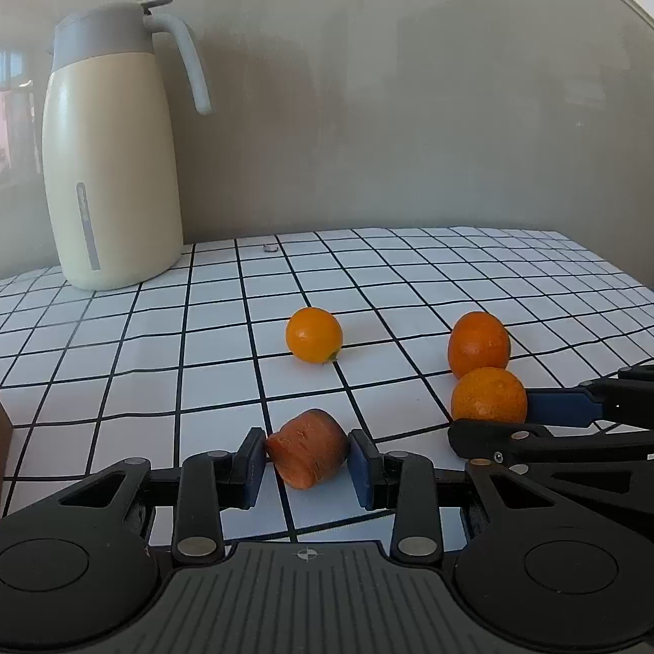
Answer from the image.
> Suppose the cream thermos jug and the small round orange fruit near (x=312, y=330) swapped spots. In the image, which side of the cream thermos jug would the small round orange fruit near (x=312, y=330) then be on: left or right?
left
> Always grabbing the rightmost remaining item in view, which of the small round orange fruit near (x=312, y=330) or the cream thermos jug gets picked second?
the cream thermos jug
> Zoomed in at the bottom of this image and scrolling up, which of the small round orange fruit near (x=312, y=330) or the cream thermos jug comes into view first?
the small round orange fruit
